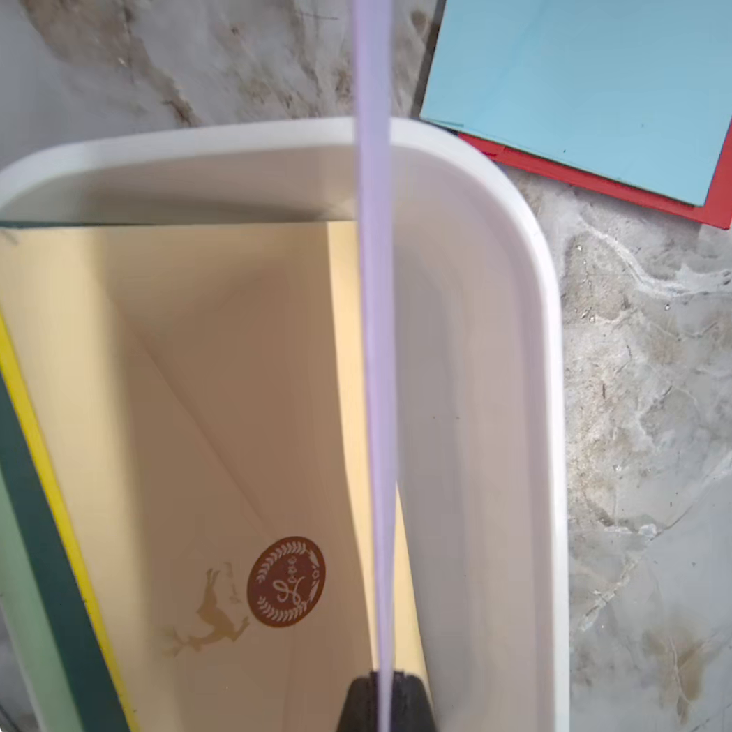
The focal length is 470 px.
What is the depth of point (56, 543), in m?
0.123
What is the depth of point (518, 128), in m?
0.173
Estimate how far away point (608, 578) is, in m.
0.220
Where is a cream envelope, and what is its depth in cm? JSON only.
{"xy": [180, 341], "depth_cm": 12.9}
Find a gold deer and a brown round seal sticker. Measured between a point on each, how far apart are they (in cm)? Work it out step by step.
Gold deer: at (222, 626), depth ≈ 15.0 cm
Brown round seal sticker: at (287, 580), depth ≈ 15.8 cm
Gap in the image plane ≈ 2.2 cm
Depth gap = 15.8 − 15.0 = 0.8 cm
Distance = √(gap in the image plane² + depth gap²) = √(2.2² + 0.8²) = 2.3 cm
